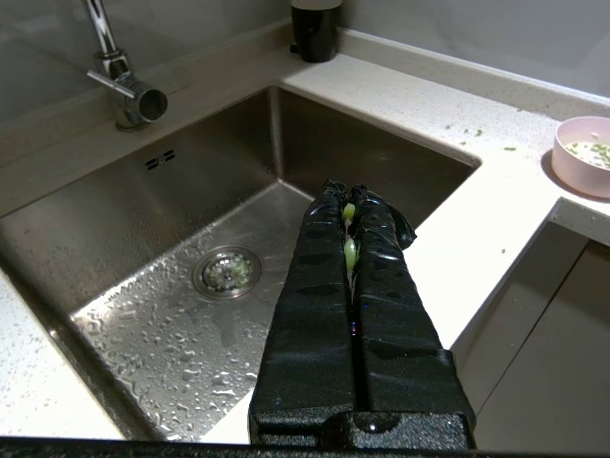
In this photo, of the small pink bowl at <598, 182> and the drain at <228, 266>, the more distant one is the drain.
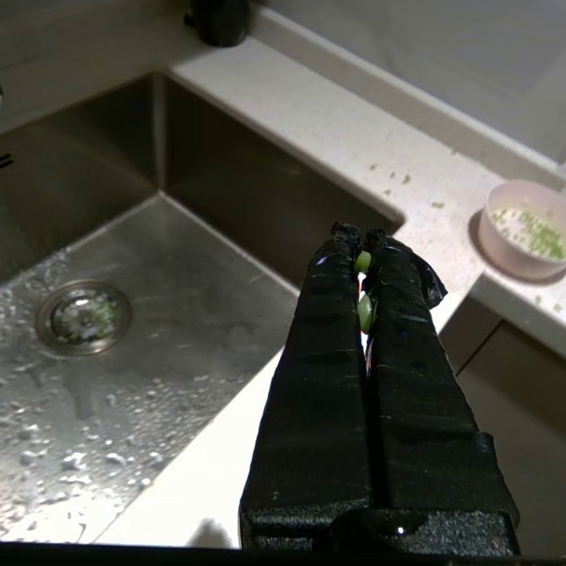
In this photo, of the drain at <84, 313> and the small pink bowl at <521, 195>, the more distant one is the drain.
